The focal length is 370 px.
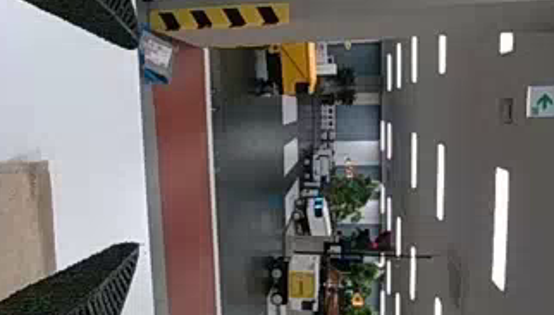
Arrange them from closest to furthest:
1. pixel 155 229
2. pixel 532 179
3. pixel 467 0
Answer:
pixel 467 0 → pixel 155 229 → pixel 532 179

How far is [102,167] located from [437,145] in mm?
6514

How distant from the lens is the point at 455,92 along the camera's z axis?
5275 millimetres

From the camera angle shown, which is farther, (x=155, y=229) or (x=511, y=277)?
(x=511, y=277)

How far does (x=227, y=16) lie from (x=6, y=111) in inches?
72.56

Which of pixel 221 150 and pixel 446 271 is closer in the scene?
pixel 221 150

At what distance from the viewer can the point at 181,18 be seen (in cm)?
205.4

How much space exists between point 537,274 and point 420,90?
5.147 metres

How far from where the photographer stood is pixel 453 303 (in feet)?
17.779

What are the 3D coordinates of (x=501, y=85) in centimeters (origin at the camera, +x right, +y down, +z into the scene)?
(229.4, -73.8, 368.9)

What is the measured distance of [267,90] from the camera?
15.519 feet

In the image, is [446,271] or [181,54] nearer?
[181,54]

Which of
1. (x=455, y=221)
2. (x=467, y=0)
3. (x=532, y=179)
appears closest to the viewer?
(x=467, y=0)

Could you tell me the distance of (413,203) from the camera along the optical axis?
27.082 ft

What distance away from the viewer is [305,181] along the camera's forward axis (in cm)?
932.2

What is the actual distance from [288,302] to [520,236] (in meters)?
3.085

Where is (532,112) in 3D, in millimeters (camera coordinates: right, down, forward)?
(1845, -323, 2603)

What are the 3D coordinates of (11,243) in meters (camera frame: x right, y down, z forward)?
(-0.217, 0.070, 0.311)

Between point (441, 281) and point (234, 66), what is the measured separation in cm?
487.5

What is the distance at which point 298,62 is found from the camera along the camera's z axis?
14.532ft

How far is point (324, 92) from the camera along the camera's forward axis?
38.219 ft

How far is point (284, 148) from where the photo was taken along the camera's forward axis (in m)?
6.712

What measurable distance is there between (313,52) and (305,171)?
521.4cm
